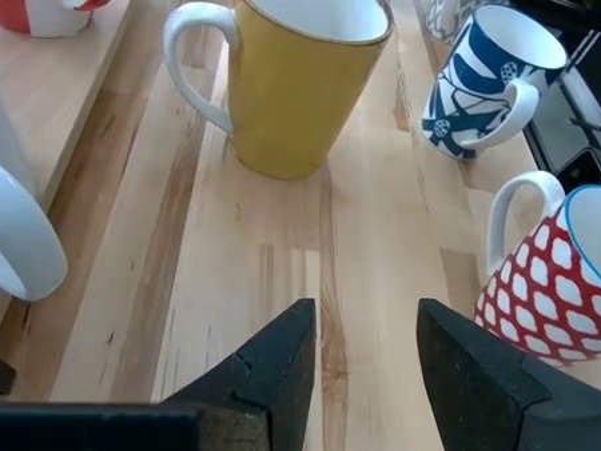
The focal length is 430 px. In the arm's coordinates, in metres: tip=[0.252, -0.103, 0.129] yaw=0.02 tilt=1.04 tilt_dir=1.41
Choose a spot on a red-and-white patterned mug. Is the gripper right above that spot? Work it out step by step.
Red-and-white patterned mug: pixel (598, 287)
Going straight down, the gripper lands at: (272, 446)
Error right in the picture ~ 0.131 m
Error up in the picture ~ 0.056 m
Picture right, in the arm's axes = (cos(yaw), sin(yaw)) = (cos(0.02), sin(0.02)) = (1.000, 0.020)
Picture up, in the arm's axes = (-sin(yaw), cos(yaw)) = (-0.020, 1.000)
Move = error right * picture right + error up * picture up = 0.131 * (1.000, 0.020) + 0.056 * (-0.020, 1.000) = (0.130, 0.059) m
New position = tip + move = (0.252, -0.103) + (0.130, 0.059) = (0.382, -0.044) m
Distance to move = sqrt(0.130**2 + 0.059**2) = 0.143 m
Lined up (within 0.02 m)? 0.143 >= 0.02, so no
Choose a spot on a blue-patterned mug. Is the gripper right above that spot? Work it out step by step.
Blue-patterned mug: pixel (506, 62)
Going straight down, the gripper lands at: (272, 446)
Error right in the picture ~ 0.127 m
Error up in the picture ~ 0.242 m
Picture right, in the arm's axes = (cos(yaw), sin(yaw)) = (cos(0.02), sin(0.02)) = (1.000, 0.020)
Picture up, in the arm's axes = (-sin(yaw), cos(yaw)) = (-0.020, 1.000)
Move = error right * picture right + error up * picture up = 0.127 * (1.000, 0.020) + 0.242 * (-0.020, 1.000) = (0.122, 0.245) m
New position = tip + move = (0.252, -0.103) + (0.122, 0.245) = (0.374, 0.142) m
Distance to move = sqrt(0.122**2 + 0.245**2) = 0.274 m
Lined up (within 0.02 m)? 0.274 >= 0.02, so no
